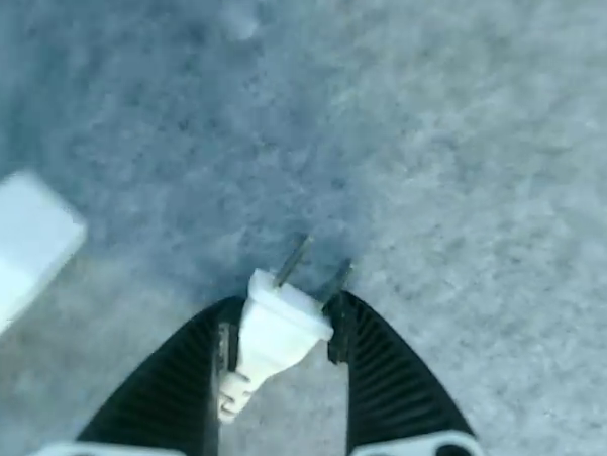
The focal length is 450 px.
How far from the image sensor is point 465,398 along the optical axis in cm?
13.1

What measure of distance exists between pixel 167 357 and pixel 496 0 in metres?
0.10

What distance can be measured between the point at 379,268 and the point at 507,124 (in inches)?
1.80

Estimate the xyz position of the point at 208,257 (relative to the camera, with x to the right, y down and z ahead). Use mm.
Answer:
(-24, 7, 115)

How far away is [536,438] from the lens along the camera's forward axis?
0.446 feet

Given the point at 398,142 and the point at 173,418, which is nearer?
the point at 173,418

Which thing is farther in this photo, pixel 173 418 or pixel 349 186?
pixel 349 186

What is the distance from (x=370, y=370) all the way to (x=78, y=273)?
76mm

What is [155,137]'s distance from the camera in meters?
0.10

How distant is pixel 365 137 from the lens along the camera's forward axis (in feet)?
0.34

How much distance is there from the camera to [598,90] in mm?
103

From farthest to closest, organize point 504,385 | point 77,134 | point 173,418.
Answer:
1. point 504,385
2. point 77,134
3. point 173,418

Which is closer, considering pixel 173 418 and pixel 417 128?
pixel 173 418

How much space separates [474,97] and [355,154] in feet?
0.10

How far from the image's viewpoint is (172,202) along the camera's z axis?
0.11 m

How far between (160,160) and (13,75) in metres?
0.04

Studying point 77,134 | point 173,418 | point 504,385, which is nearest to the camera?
point 173,418

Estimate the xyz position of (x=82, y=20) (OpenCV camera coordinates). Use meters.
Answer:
(-0.046, -0.043, 0.096)

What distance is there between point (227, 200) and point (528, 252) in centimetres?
7.7

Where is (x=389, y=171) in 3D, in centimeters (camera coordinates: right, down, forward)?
(2.0, -1.4, 10.8)

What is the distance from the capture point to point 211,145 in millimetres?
105

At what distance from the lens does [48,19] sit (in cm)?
9.6

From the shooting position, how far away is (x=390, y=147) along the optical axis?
0.348 ft
